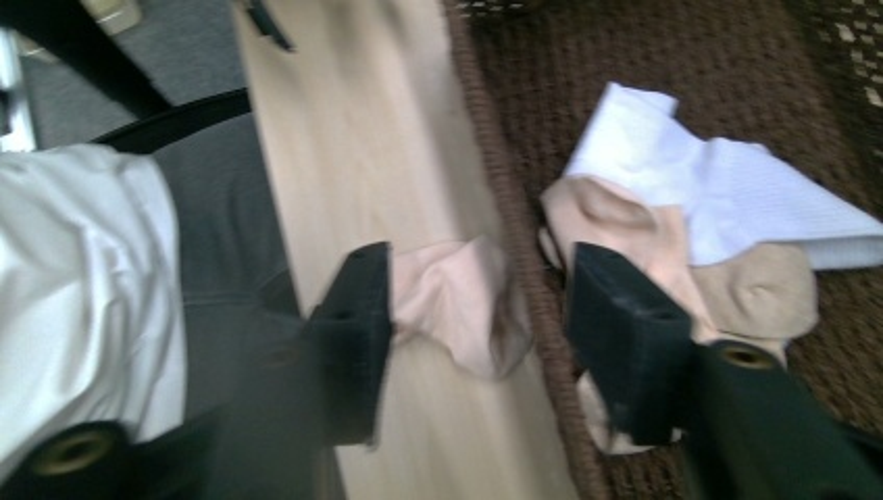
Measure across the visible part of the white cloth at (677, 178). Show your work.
Physical span ≈ 18.3 cm
Edges: (585, 129), (844, 267)
Span in the image = sqrt((844 - 585)^2 + (267 - 129)^2) = 293 px
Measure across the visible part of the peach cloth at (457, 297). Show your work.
Physical span ≈ 9.1 cm
Edges: (450, 242), (467, 370)
Span in the image = sqrt((467 - 450)^2 + (370 - 242)^2) = 129 px
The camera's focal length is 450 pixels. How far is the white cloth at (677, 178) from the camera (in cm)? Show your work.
Depth = focal length * physical span / span in the image = 450 * 18.3 / 293 = 28.1 cm
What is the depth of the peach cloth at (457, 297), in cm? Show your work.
Depth = focal length * physical span / span in the image = 450 * 9.1 / 129 = 31.7 cm
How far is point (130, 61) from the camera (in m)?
0.526
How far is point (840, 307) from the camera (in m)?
0.289
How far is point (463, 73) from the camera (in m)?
0.224
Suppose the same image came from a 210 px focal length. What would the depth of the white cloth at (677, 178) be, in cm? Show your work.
Depth = focal length * physical span / span in the image = 210 * 18.3 / 293 = 13.1 cm
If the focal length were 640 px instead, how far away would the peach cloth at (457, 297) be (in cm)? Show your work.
Depth = focal length * physical span / span in the image = 640 * 9.1 / 129 = 45.1 cm
